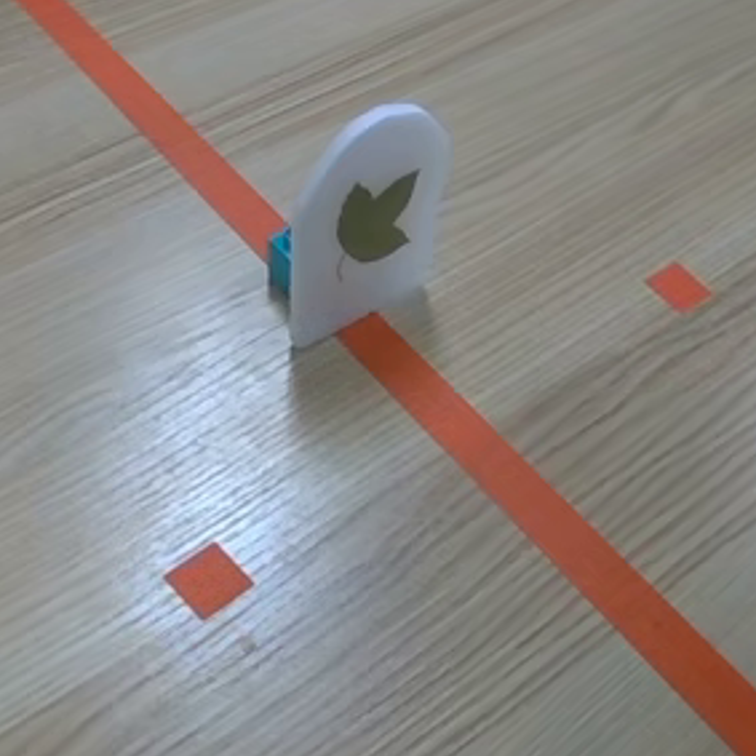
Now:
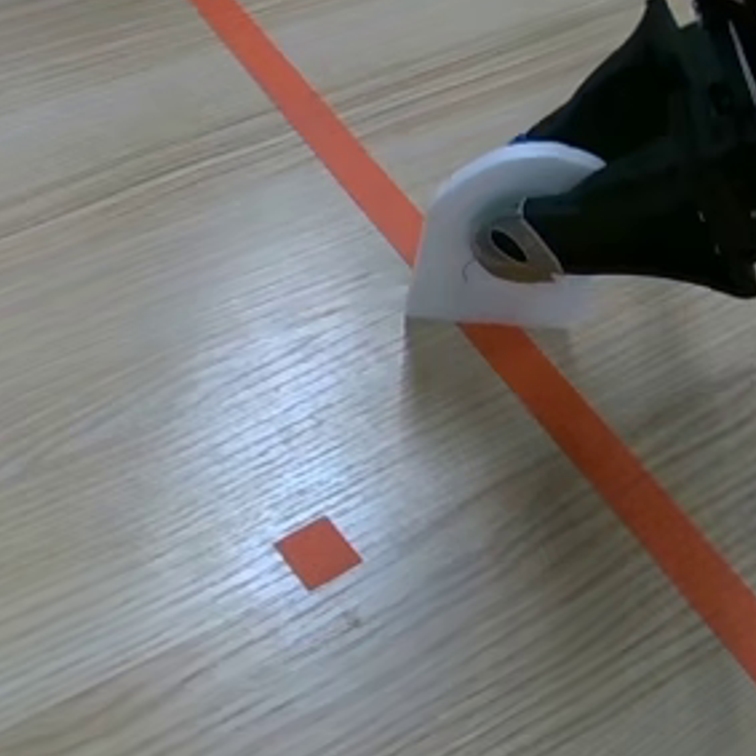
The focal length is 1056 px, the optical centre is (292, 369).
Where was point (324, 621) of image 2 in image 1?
[219, 649]
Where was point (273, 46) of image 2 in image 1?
[132, 70]
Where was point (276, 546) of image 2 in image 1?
[166, 578]
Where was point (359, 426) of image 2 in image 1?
[242, 447]
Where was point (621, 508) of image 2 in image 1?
[507, 504]
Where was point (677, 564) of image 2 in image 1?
[565, 555]
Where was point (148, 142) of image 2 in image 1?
[10, 178]
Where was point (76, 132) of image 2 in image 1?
out of view
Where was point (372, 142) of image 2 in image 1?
[239, 160]
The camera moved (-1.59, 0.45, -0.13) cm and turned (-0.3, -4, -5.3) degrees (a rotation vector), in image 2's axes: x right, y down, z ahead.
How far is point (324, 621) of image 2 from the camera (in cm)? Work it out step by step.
Same point in image 1: (219, 649)
Lens distortion: small
With the camera's turn undone = (219, 649) rotated by (0.3, 4, 5.3) degrees = (268, 638)
Shift in x = 268 - 324 = -56 px
Pixels from centre = 268 - 292 = -24 px
Depth = (focal length · move right - pixels from centre · move ahead) / shift = (1056 · (-1.59) - (-24) · (-0.13)) / (-56) = (-1679.04 - 3.12) / (-56) = -1682.16 / (-56) = 30.0 cm
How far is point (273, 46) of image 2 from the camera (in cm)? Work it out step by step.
Same point in image 1: (132, 70)
Lens distortion: small
With the camera's turn undone = (132, 70) rotated by (0.3, 4, 5.3) degrees = (235, 56)
Shift in x = 235 - 273 = -38 px
Pixels from centre = 235 - 292 = -57 px
Depth = (focal length · move right - pixels from centre · move ahead) / shift = (1056 · (-1.59) - (-57) · (-0.13)) / (-38) = (-1679.04 - 7.41) / (-38) = -1686.45 / (-38) = 44.4 cm
